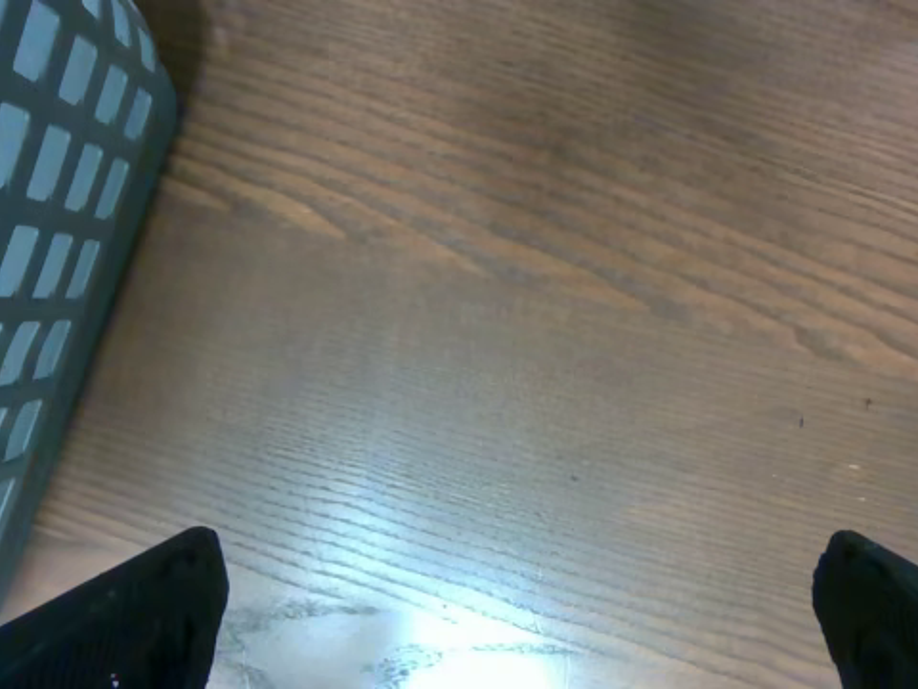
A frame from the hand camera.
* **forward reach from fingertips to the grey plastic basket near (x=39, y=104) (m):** 0.146
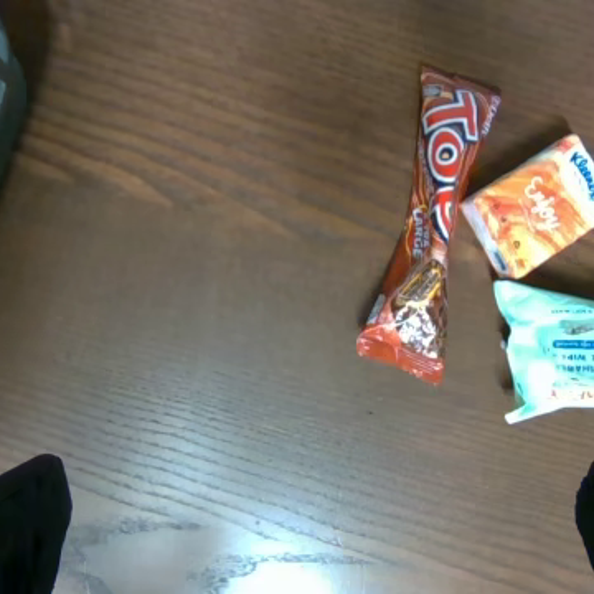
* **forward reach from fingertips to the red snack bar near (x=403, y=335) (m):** 0.190
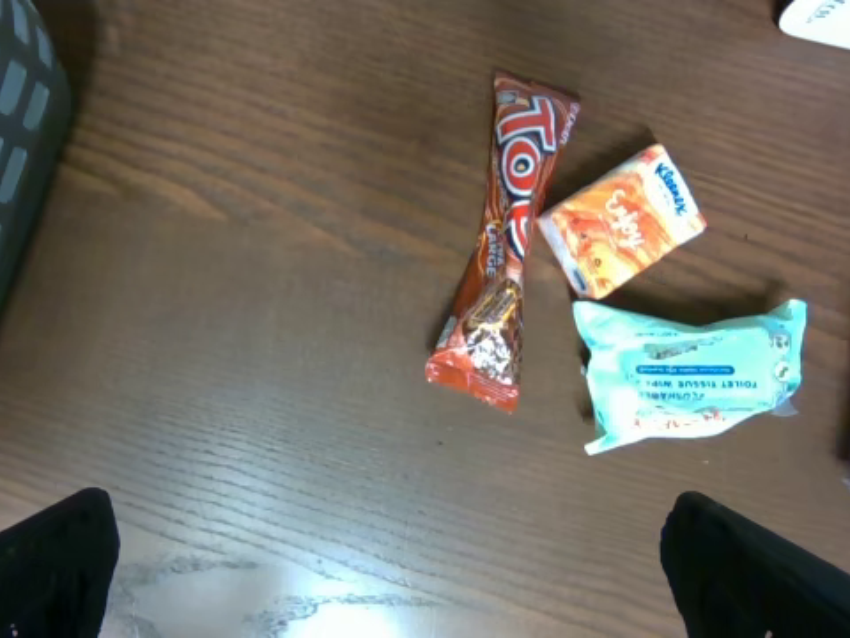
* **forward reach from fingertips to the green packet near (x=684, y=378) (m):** 0.176
